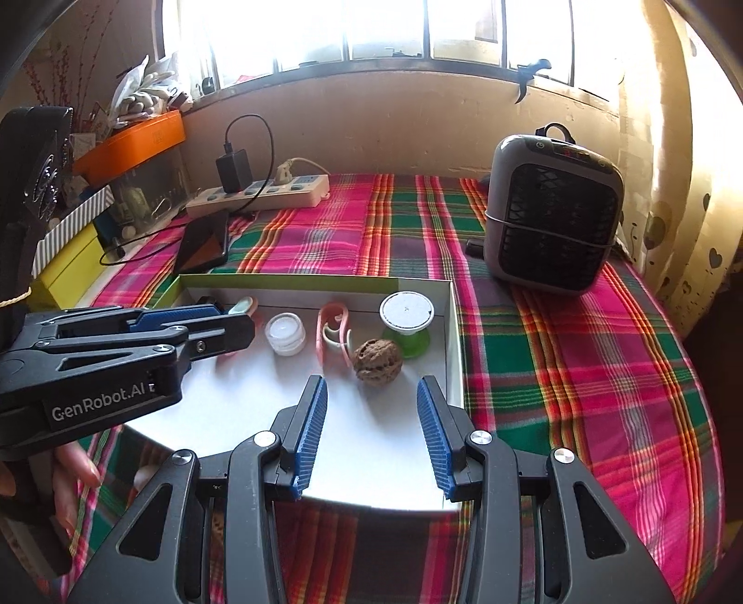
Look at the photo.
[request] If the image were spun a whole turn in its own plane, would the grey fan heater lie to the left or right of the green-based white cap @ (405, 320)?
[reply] Right
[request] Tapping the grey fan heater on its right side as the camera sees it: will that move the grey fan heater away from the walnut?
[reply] No
